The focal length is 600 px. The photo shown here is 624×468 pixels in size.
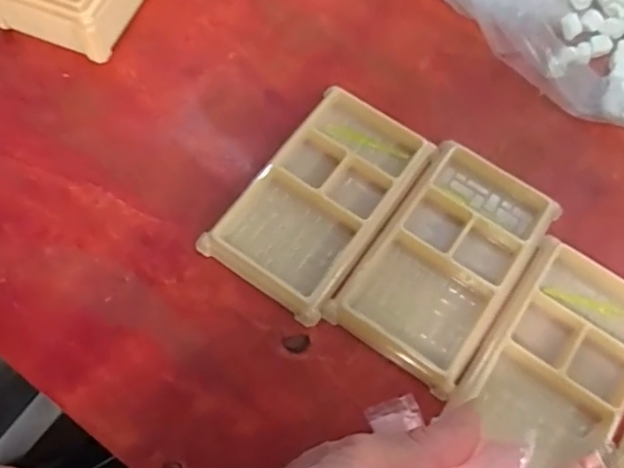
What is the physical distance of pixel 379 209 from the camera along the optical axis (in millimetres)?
345

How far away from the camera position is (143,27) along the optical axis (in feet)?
1.32

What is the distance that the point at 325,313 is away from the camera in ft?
1.08

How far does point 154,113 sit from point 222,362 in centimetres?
16.6

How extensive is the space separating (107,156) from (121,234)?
0.06 meters

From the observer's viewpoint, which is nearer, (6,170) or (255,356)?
(255,356)

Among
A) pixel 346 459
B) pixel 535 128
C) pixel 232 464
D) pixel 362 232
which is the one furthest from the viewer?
pixel 535 128

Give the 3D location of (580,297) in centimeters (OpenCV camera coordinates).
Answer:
(15.3, 3.6, 34.0)

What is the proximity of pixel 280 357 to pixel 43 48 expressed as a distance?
261 millimetres

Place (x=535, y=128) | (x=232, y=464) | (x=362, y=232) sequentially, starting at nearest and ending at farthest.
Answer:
1. (x=232, y=464)
2. (x=362, y=232)
3. (x=535, y=128)

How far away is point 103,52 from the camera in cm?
38.9

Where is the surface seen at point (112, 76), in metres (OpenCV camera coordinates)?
(-0.130, -0.103, 0.389)

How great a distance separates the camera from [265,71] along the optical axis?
397mm

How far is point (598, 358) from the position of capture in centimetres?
32.6

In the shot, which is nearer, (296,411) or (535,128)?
(296,411)

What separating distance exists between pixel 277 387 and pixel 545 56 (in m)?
0.27

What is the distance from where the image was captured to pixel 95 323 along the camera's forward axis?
1.053 feet

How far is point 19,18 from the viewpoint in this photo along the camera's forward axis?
1.262 feet

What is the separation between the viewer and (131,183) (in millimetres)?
357

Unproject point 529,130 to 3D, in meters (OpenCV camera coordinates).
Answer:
(0.142, -0.068, 0.388)

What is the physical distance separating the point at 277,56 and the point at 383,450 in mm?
267

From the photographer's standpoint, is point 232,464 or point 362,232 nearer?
point 232,464

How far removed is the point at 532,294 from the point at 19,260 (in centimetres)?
28.5
